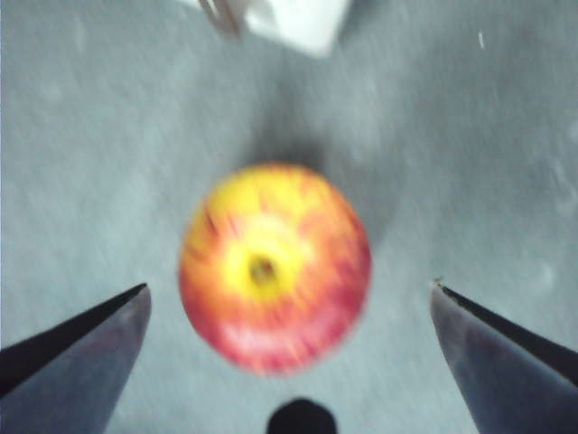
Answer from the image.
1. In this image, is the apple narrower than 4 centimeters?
No.
